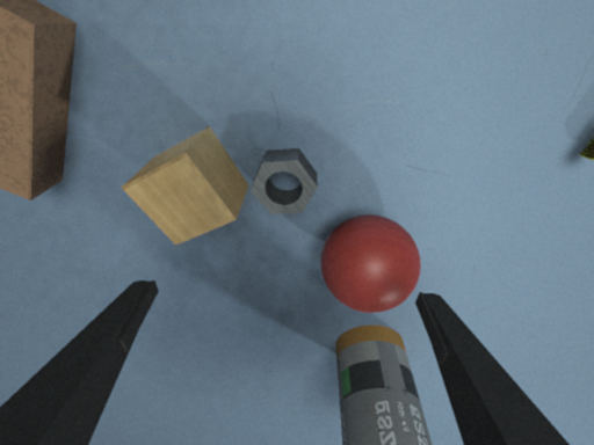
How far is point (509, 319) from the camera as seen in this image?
24.1cm

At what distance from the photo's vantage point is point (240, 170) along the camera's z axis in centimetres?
17.3

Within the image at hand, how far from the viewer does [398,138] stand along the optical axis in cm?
15.8

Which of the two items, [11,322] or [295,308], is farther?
[11,322]

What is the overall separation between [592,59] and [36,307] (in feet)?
1.354

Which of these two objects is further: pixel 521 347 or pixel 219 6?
pixel 521 347

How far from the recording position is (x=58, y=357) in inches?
3.14

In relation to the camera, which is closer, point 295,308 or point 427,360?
point 295,308

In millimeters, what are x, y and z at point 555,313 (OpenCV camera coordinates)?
(207, 73, 235)

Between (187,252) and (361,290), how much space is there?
130mm

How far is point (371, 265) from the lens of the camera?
0.145 metres

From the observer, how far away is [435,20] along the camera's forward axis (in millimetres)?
127

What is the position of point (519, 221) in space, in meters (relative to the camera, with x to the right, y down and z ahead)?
(0.141, 0.000, 0.185)

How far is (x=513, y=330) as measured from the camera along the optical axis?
250mm

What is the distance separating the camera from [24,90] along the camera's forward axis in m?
0.126

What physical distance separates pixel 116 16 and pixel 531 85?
7.69 inches

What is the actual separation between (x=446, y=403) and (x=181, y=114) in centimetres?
39.1
